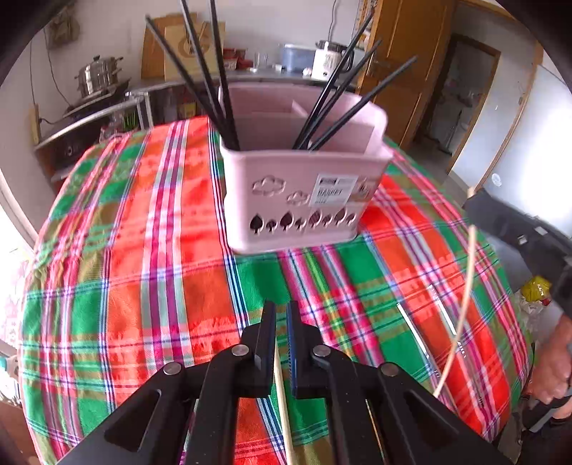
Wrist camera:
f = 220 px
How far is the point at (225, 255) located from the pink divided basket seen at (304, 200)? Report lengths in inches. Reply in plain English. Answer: I'd say 3.6 inches.
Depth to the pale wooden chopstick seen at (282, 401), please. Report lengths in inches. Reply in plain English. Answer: Estimated at 5.5 inches.
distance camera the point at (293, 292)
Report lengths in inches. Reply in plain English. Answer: About 7.8 inches.
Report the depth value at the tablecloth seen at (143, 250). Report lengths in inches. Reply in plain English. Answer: Somewhere near 7.8 inches.
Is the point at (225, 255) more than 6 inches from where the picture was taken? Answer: Yes
